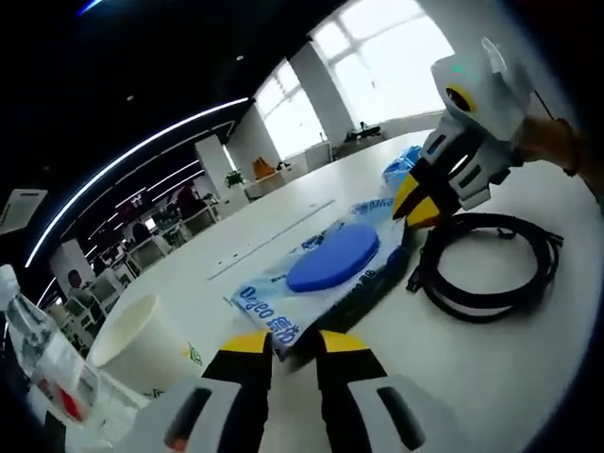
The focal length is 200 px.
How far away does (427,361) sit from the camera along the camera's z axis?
0.08 metres

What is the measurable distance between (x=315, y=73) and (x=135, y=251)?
347.7 cm

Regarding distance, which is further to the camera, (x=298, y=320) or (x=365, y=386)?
(x=298, y=320)

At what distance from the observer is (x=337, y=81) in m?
2.10

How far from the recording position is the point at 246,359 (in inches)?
3.07

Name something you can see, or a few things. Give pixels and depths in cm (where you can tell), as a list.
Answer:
- plastic bottle (38, 354)
- paper cup (132, 340)
- black coiled cable (491, 269)
- small blue packet (406, 170)
- dark flat strip (363, 301): 14.5 cm
- white table (528, 377)

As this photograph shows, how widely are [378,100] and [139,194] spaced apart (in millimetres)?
3740

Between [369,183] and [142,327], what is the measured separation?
1.524 ft

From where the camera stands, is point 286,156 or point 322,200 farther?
point 286,156

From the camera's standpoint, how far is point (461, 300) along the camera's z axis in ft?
0.29

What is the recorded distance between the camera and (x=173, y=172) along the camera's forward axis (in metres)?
4.82

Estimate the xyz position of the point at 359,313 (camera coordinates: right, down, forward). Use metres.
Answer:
(0.045, 0.055, 0.139)

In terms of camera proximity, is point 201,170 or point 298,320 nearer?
point 298,320

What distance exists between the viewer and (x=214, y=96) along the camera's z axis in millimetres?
3047

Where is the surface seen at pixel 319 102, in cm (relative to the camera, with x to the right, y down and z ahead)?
(31.1, -212.8, 255.6)

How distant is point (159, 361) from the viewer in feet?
0.23

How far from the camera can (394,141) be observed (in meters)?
1.07

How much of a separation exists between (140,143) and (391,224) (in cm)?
433.3
